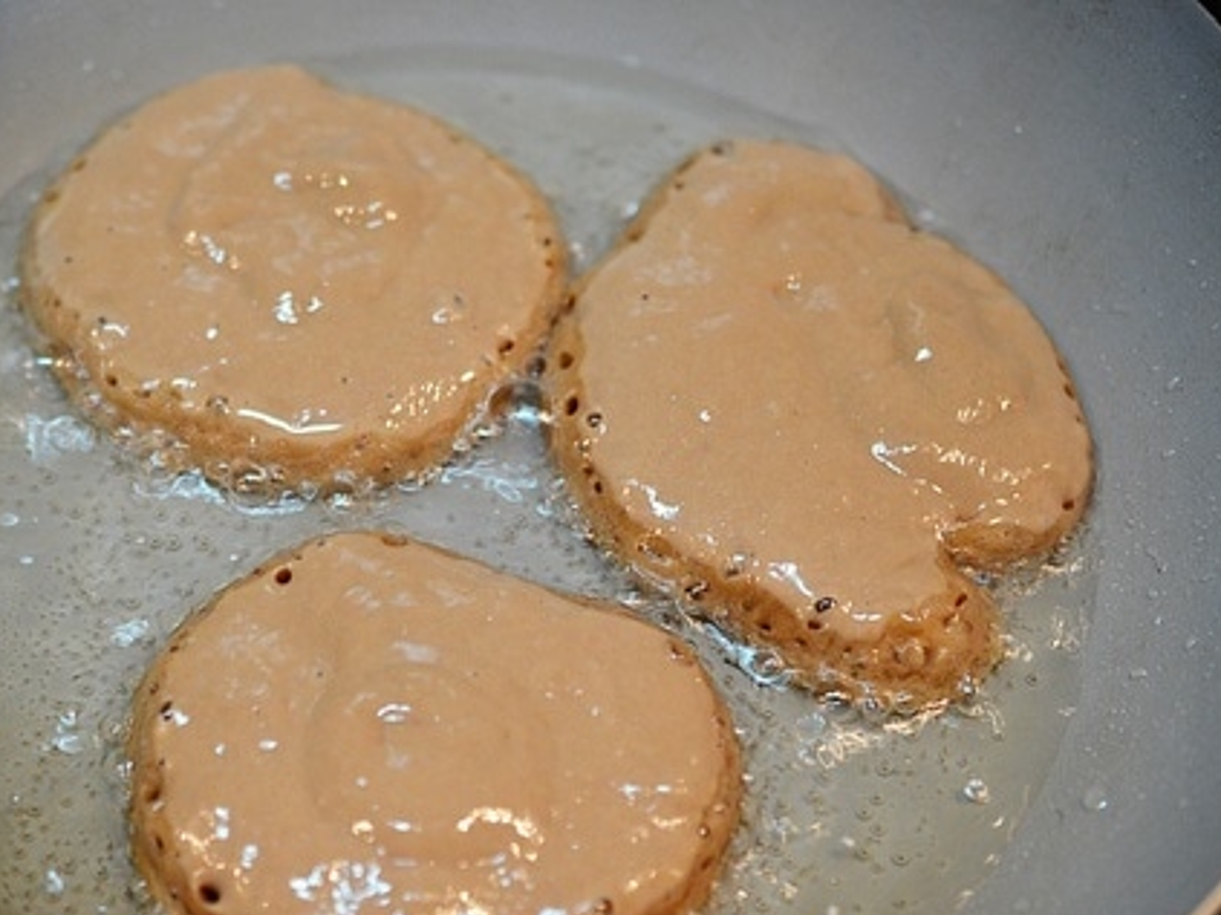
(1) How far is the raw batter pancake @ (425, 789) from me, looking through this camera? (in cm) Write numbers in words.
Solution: Thirty-eight centimetres.
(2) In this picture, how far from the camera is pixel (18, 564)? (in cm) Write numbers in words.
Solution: Forty-two centimetres.
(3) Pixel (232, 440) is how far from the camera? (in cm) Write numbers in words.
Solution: Forty-three centimetres.
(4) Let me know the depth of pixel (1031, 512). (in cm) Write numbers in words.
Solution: Forty-two centimetres.
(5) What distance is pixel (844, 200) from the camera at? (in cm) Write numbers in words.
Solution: Forty-five centimetres.
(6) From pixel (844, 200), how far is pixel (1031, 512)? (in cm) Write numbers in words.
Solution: Seven centimetres.
